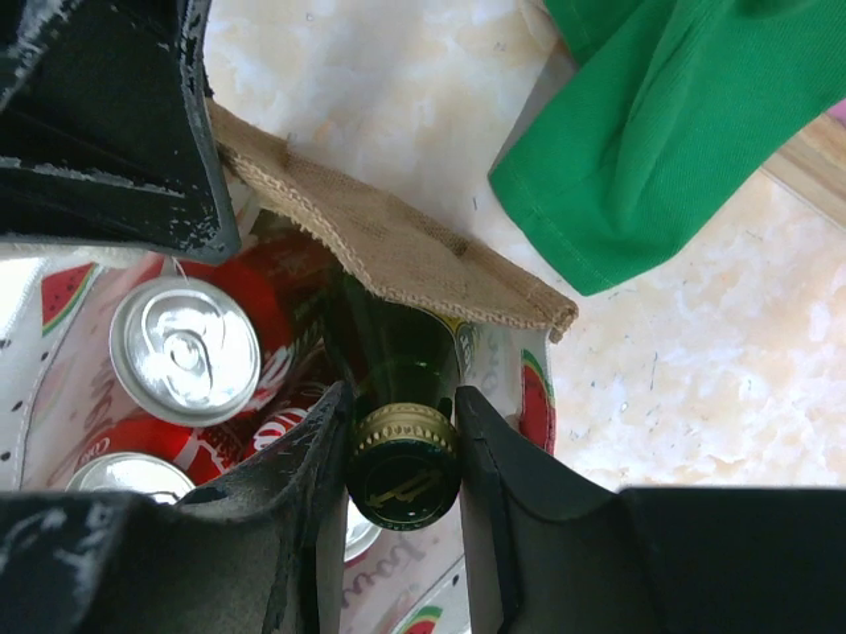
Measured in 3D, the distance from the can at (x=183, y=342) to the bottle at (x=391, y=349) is 7cm.
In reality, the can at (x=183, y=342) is 5cm wide.
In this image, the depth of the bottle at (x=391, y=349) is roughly 16cm.
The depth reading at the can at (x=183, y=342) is 18cm.
